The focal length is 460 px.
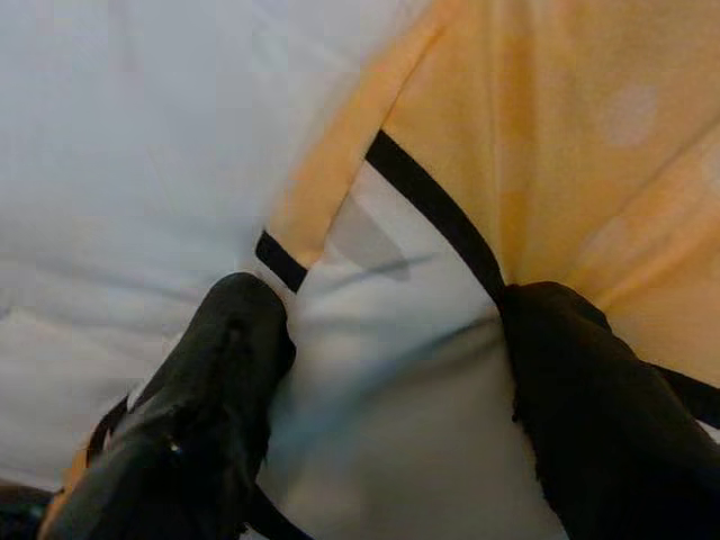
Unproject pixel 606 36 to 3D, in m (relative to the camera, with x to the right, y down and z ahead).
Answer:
(0.041, -0.038, 0.075)

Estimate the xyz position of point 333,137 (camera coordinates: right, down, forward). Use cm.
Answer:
(-0.5, -2.5, 8.7)

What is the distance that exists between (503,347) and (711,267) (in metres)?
0.040

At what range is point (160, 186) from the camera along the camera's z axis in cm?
9.8

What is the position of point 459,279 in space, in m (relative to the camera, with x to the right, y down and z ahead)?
(0.019, 0.003, 0.088)

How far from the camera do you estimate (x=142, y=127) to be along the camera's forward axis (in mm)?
98

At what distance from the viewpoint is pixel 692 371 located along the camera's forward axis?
89mm

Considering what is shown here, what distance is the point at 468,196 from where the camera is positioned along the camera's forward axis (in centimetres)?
8.7

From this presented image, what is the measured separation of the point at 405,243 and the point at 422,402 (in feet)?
0.108

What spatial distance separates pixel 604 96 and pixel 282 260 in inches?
2.65

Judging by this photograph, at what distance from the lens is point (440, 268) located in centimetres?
8.7

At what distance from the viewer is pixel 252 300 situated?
0.085 metres

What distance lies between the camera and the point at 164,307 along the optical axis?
0.335ft

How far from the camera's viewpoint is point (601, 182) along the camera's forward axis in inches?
3.43

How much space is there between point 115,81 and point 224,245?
0.041 meters

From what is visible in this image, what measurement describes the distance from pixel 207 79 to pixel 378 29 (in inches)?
1.47

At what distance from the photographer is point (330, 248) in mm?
89

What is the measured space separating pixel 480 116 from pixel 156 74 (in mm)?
67
